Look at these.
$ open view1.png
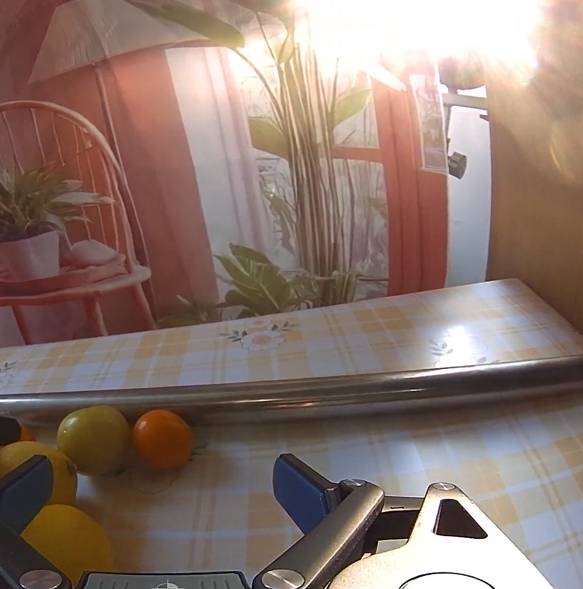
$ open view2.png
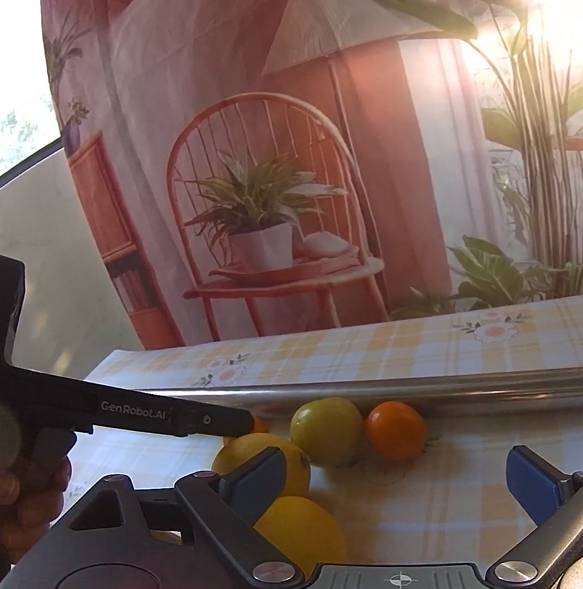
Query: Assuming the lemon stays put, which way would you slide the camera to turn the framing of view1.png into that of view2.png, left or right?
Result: left
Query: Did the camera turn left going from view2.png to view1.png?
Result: no
